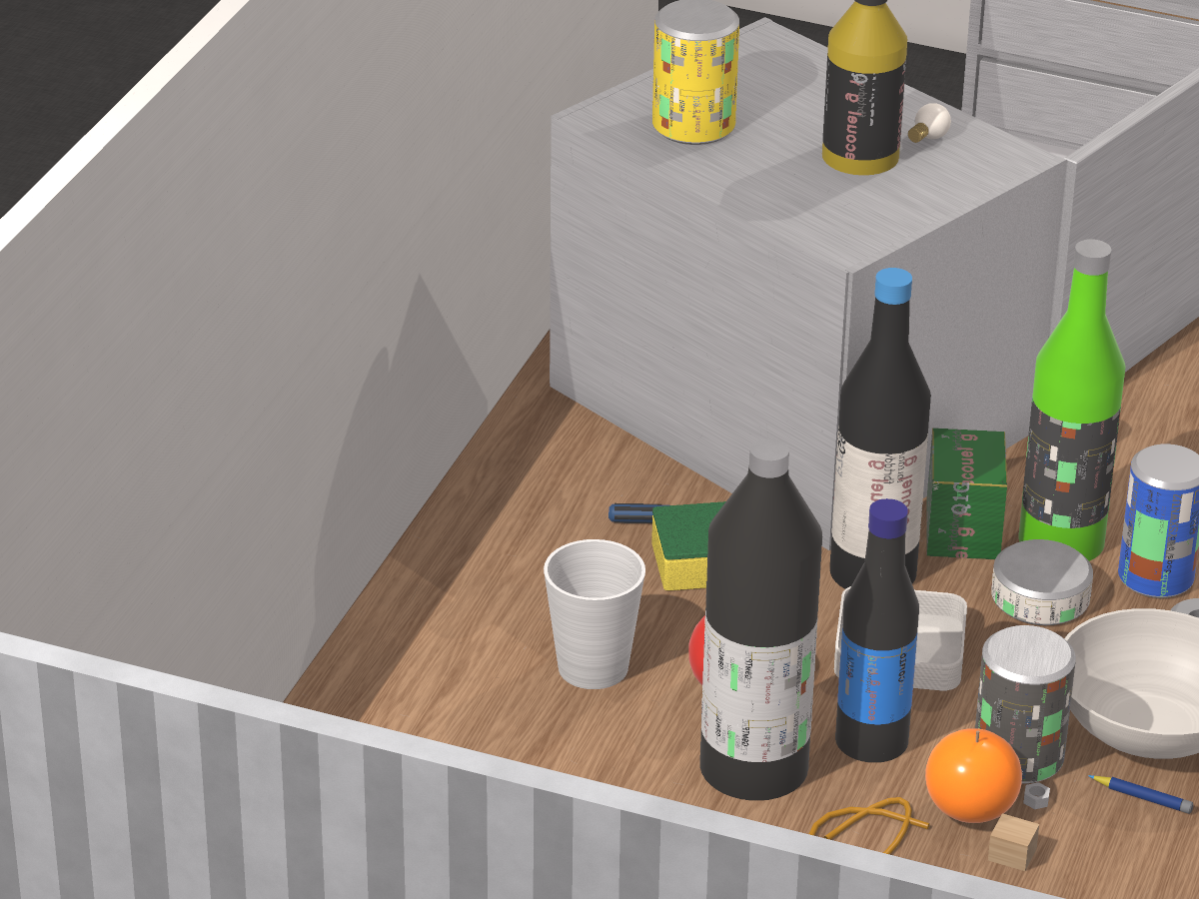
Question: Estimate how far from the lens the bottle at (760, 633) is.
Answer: about 8.8 ft

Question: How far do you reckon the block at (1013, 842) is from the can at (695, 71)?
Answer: about 2.5 ft

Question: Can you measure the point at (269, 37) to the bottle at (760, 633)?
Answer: about 2.0 ft

